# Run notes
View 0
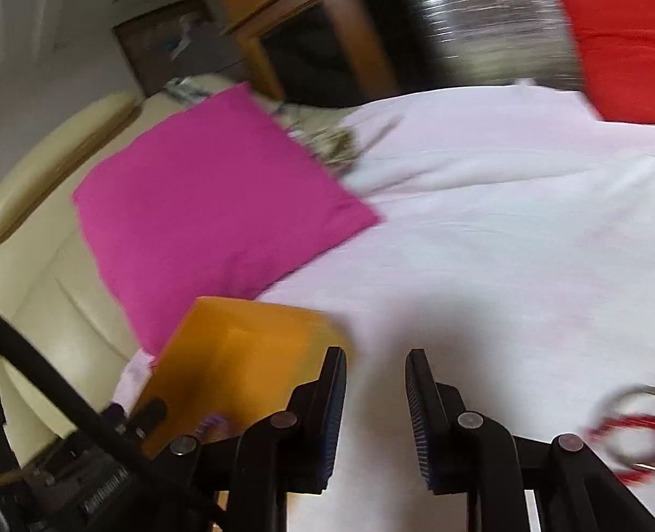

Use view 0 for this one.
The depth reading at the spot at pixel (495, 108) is 427 millimetres.
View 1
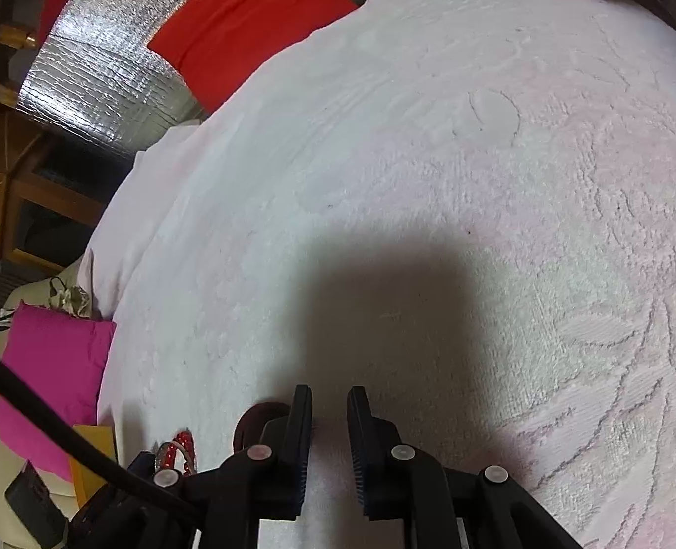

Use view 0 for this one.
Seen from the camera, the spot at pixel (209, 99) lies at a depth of 507 millimetres.
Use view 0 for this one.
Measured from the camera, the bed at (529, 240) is 287 millimetres away.
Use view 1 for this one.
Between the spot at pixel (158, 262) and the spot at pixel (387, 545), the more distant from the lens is the spot at pixel (158, 262).
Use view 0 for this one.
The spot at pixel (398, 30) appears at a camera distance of 725 millimetres.
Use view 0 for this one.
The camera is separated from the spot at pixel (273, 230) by 416 millimetres.
